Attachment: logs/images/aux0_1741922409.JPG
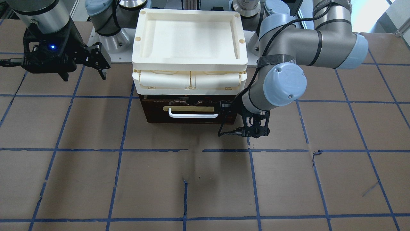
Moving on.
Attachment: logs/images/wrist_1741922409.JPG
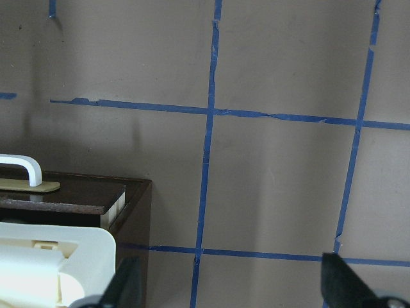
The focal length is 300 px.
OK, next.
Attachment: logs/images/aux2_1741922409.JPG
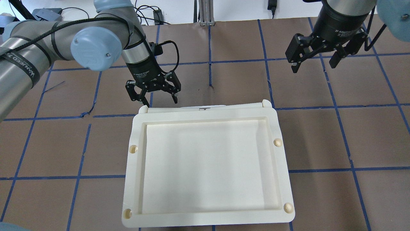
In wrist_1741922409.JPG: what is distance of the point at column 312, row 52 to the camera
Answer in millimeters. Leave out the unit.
451
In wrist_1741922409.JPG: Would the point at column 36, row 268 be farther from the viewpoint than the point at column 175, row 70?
no
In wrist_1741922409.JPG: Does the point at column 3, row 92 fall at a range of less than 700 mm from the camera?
yes
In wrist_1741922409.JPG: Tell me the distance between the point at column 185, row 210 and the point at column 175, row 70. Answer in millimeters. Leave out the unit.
227
